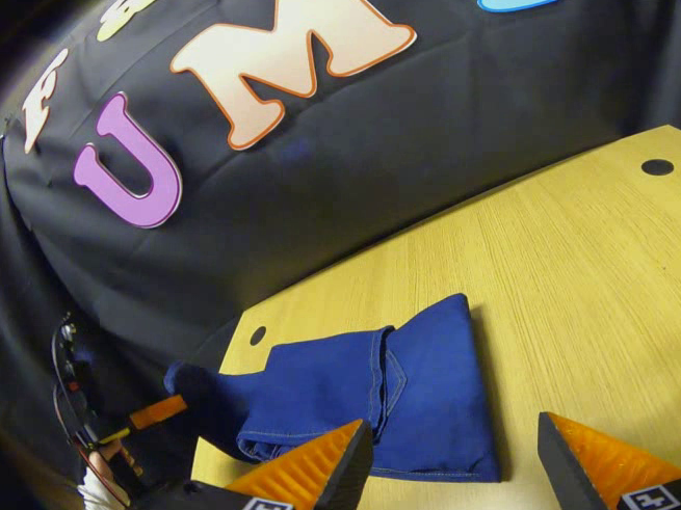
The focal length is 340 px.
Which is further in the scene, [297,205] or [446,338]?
[297,205]

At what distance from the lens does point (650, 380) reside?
16.8 cm

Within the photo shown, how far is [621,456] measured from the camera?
0.064 meters

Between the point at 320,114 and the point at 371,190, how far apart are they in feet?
0.598

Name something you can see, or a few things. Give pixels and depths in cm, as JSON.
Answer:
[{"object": "yellow wooden table", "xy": [668, 318], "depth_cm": 18.9}]

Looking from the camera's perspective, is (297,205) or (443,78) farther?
(297,205)

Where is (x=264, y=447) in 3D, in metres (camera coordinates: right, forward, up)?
(-0.122, 0.357, -0.269)

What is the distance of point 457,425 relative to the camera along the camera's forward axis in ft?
0.821

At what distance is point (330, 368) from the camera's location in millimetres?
424

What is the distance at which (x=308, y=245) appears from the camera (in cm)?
68.8

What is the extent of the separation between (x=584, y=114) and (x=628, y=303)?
0.406 metres

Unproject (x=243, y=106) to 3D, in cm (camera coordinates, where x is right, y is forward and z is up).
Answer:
(-19.0, 50.7, 28.6)

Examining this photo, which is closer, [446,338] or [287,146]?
[446,338]

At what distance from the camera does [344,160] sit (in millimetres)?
555

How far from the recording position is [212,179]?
0.595m

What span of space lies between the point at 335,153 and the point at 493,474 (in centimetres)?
55.3

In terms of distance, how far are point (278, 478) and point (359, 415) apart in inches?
10.88

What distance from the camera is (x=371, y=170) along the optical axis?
56.2 cm
